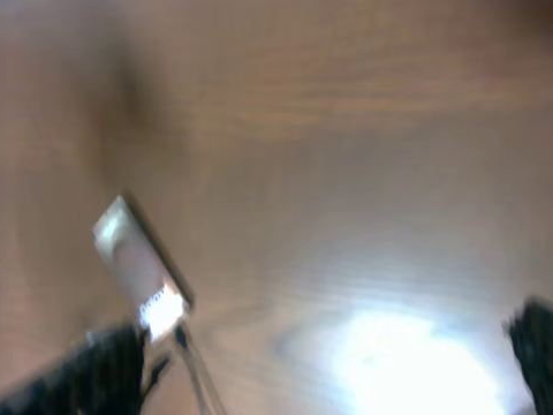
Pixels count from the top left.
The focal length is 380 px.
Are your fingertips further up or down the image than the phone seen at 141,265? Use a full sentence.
The fingertips are further down in the image.
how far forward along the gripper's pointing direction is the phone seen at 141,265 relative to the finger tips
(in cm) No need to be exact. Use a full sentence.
Along the gripper's pointing direction, the phone seen at 141,265 lies ahead of the fingertips by 31 cm.
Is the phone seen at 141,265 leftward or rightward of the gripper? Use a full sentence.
With the gripper as reference, the phone seen at 141,265 sits to the left.
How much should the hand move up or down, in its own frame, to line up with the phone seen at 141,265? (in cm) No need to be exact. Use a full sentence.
The gripper's vertical error to the phone seen at 141,265, expressed in its own frame, is 18 cm down.
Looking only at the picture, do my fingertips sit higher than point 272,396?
Yes.
